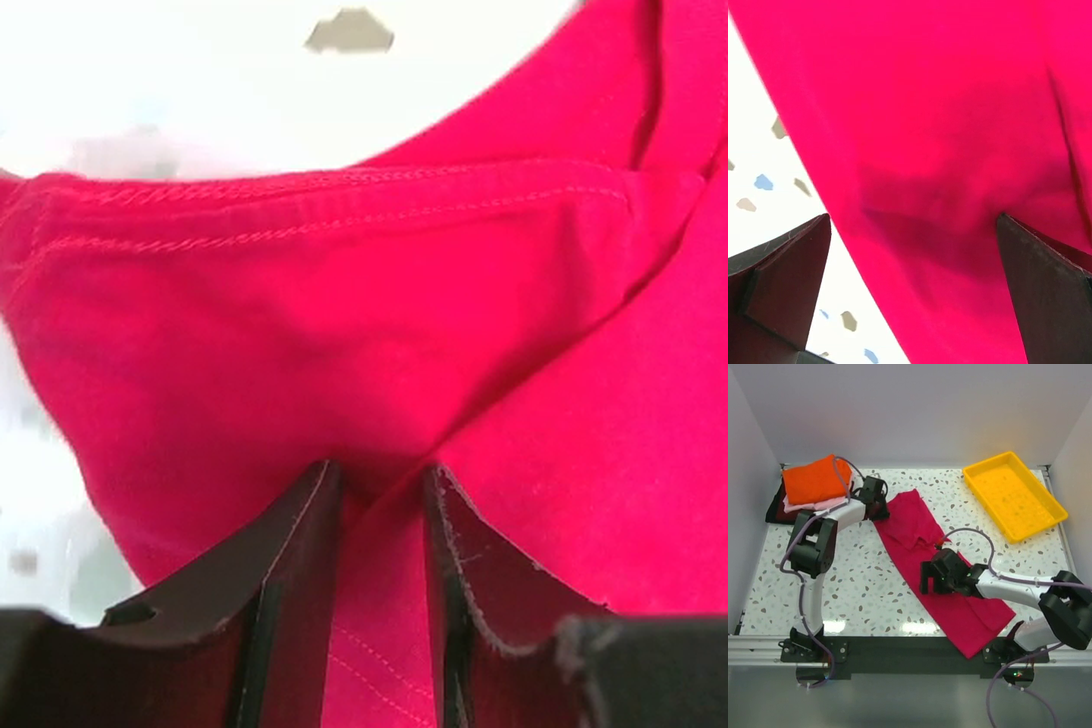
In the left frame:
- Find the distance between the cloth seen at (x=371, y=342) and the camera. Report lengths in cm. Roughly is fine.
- 14cm.
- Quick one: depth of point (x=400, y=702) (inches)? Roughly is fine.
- 6in.
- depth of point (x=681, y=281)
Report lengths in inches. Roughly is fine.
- 6in.
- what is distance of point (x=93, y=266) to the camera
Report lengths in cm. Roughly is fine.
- 13cm.
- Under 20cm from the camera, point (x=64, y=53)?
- Yes.
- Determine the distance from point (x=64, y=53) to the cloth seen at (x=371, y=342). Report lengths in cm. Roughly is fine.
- 8cm.
